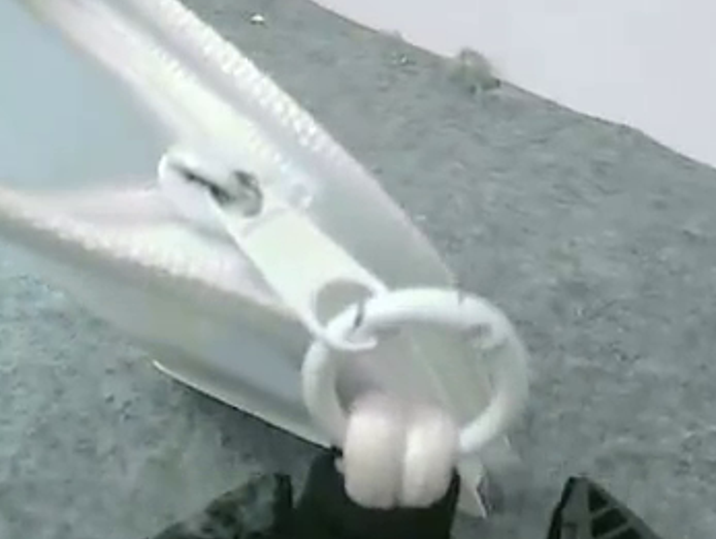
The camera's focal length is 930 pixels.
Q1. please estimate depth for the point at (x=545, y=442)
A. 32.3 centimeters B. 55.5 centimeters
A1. A.

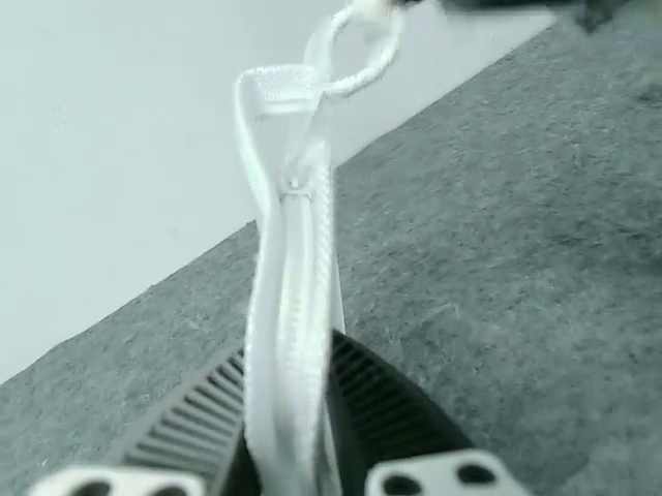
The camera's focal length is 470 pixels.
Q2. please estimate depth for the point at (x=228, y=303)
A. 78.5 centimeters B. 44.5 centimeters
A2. B.

